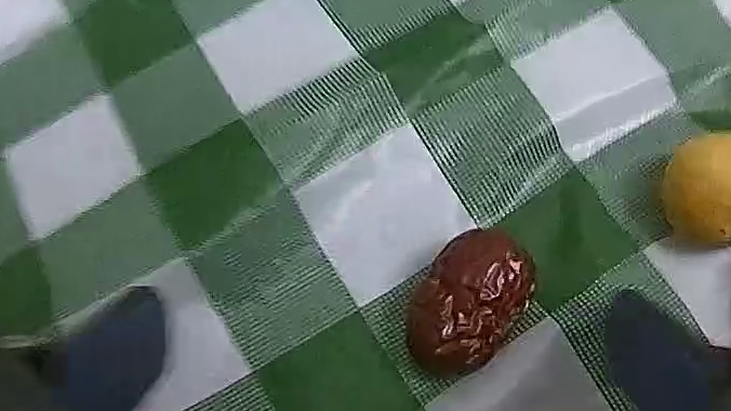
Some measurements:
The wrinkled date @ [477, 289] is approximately 2.0 centimetres in width.
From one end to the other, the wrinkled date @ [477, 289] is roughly 3.2 centimetres.
